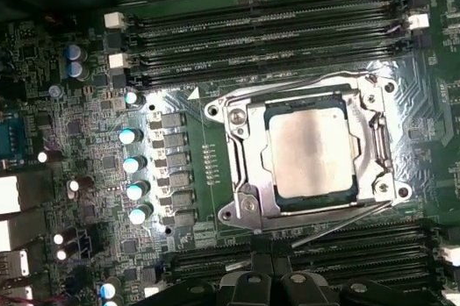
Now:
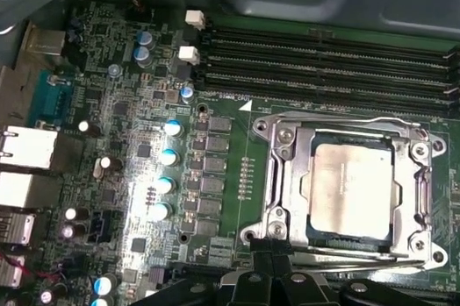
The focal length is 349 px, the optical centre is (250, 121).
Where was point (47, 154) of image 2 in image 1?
[14, 198]
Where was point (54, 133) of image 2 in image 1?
[14, 178]
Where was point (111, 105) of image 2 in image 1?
[64, 126]
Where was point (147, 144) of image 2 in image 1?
[109, 155]
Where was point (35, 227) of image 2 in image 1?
[31, 257]
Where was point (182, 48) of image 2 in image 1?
[110, 57]
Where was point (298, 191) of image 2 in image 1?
[260, 166]
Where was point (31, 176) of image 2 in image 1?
[7, 222]
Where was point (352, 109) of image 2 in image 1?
[299, 70]
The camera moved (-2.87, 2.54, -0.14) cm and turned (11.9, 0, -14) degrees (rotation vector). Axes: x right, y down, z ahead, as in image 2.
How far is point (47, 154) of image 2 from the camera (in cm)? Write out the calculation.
In image 1: (14, 198)
Lens distortion: small
Without the rotation = (14, 198) rotated by (-11.9, 0, 14) degrees = (-20, 213)
Parallax in x = -20 - 47 = -67 px
Pixels from centre = -20 - 250 = -270 px
Depth = (focal length * move right - pixels from centre * move ahead) / parallax = (349 * (-2.87) - (-270) * (-0.14)) / (-67) = (-1001.63 - 37.8) / (-67) = -1039.43 / (-67) = 15.5 cm
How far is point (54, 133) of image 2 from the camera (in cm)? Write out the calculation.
In image 1: (14, 178)
Lens distortion: small
Without the rotation = (14, 178) rotated by (-11.9, 0, 14) degrees = (-11, 192)
Parallax in x = -11 - 54 = -65 px
Pixels from centre = -11 - 250 = -261 px
Depth = (focal length * move right - pixels from centre * move ahead) / parallax = (349 * (-2.87) - (-261) * (-0.14)) / (-65) = (-1001.63 - 36.54) / (-65) = -1038.17 / (-65) = 16.0 cm
